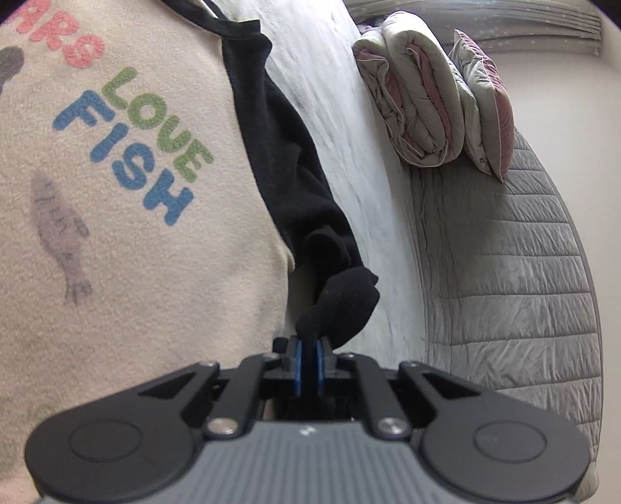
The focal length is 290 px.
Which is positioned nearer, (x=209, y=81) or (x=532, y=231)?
(x=209, y=81)

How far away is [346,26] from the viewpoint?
2.354ft

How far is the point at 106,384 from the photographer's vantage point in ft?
0.28

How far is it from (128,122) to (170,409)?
0.12 meters

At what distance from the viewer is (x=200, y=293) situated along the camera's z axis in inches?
5.27

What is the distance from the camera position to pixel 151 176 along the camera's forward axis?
0.11 m

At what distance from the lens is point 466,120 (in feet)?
2.47

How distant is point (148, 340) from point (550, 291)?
3.314 feet

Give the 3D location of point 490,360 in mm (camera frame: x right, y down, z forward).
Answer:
(495, 234, 644)

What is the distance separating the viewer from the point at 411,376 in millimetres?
85

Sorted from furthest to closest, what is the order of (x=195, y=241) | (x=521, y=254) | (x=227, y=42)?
(x=521, y=254) → (x=227, y=42) → (x=195, y=241)

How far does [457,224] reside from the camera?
871 mm

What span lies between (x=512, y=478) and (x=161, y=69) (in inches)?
8.23

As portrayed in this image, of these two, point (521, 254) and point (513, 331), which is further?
point (521, 254)

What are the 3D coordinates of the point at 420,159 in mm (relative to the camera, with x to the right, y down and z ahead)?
(385, -388, 881)

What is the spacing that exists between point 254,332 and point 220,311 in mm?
28

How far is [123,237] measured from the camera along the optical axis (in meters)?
0.10

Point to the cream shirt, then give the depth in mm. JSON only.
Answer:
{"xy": [136, 232], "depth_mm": 106}
